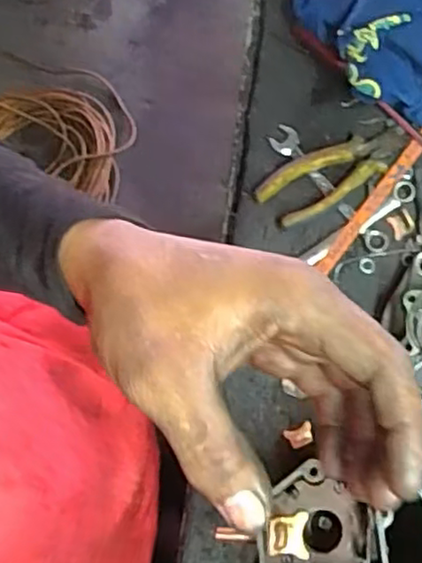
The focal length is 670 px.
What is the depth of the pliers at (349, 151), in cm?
59.8
